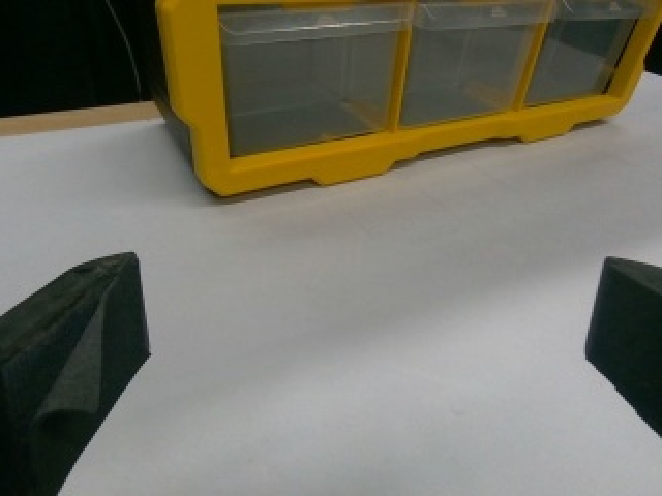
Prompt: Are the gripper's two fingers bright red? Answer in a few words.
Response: No, they're dark, nearly black

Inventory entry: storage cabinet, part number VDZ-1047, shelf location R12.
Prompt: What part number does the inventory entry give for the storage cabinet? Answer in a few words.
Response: VDZ-1047

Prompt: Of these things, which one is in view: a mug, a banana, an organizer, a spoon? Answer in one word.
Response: Organizer

Prompt: Which is more close to camera, pixel (654, 273) or the organizer near (296, 164)? Use a full sentence.
Response: Comparing pixel (654, 273) with the organizer near (296, 164), the nearer to the camera is pixel (654, 273).

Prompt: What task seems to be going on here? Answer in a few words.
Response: Unclear; the open gripper holds nothing

Prompt: Depth estimate for pixel (377, 319), please. Measure in meters. Use a full sentence.
Response: In this image, the depth of pixel (377, 319) is roughly 0.205 metres.

